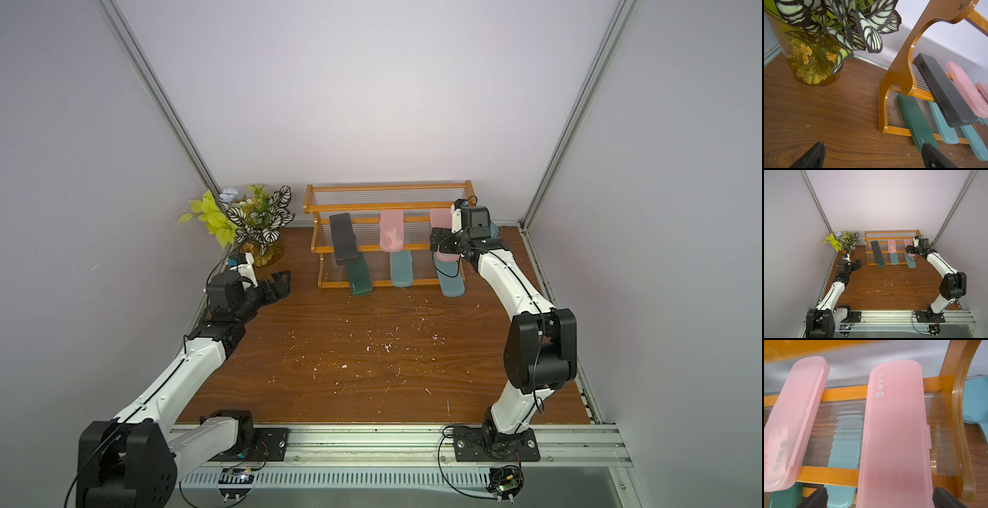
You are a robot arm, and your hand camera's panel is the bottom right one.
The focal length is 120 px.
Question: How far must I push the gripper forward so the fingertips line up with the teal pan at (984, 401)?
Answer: 21.9 cm ahead.

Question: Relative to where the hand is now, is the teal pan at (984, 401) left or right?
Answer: Right for the teal pan at (984, 401).

